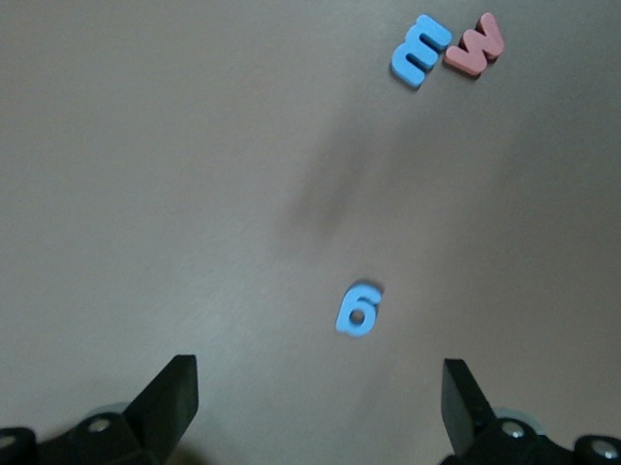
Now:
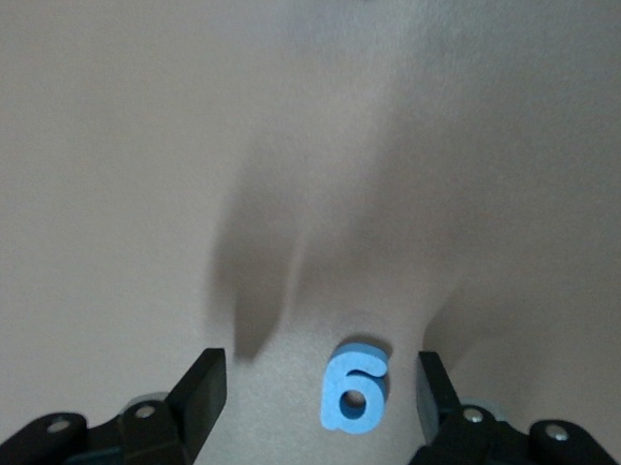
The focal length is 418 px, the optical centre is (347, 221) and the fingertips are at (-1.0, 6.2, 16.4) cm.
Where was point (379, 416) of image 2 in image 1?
[371, 326]
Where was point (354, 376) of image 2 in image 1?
[360, 301]
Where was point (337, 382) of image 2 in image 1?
[350, 303]
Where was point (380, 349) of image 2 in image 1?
[378, 289]
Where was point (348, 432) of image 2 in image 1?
[351, 334]
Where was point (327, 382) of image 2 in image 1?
[343, 303]
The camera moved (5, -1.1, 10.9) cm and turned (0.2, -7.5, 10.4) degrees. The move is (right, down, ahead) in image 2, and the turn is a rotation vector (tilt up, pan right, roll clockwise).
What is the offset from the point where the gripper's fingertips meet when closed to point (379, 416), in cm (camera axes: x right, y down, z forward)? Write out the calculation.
Same point in image 1: (371, 326)
Lens distortion: small
Corrected for the turn = (371, 326) rotated by (-0.2, 7.5, -10.4) degrees = (446, 318)
Parallax in y = 318 − 416 = -98 px
Pixels from centre = 318 − 221 = 97 px
Depth = (focal length × move down − pixels from centre × move ahead) / parallax = (418 × (-1.1) − 97 × 10.9) / (-98) = (-459.8 − 1057.3) / (-98) = -1517.1 / (-98) = 15.5 cm
Right of the camera = (x − centre x) × depth / focal length = (379 − 347) × 15.5 / 418 = 1.2 cm
Down from the camera = (y − centre y) × depth / focal length = (416 − 221) × 15.5 / 418 = 7.2 cm
From the fingertips = (right, down, depth) − fingertips = (1.2, 7.2, 15.5) − (-1.0, 6.2, 16.4) = (2.2, 1.0, -0.9) cm
Between the fingers? maybe
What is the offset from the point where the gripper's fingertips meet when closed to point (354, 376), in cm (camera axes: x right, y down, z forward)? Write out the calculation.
Same point in image 1: (360, 301)
Lens distortion: small
Corrected for the turn = (360, 301) rotated by (-0.2, 7.5, -10.4) degrees = (430, 295)
Parallax in y = 295 − 376 = -81 px
Pixels from centre = 295 − 221 = 74 px
Depth = (focal length × move down − pixels from centre × move ahead) / parallax = (418 × (-1.1) − 74 × 10.9) / (-81) = (-459.8 − 806.6) / (-81) = -1266.4 / (-81) = 15.6 cm
Right of the camera = (x − centre x) × depth / focal length = (354 − 347) × 15.6 / 418 = 0.3 cm
Down from the camera = (y − centre y) × depth / focal length = (376 − 221) × 15.6 / 418 = 5.8 cm
From the fingertips = (right, down, depth) − fingertips = (0.3, 5.8, 15.6) − (-1.0, 6.2, 16.4) = (1.3, -0.4, -0.8) cm
Between the fingers? yes
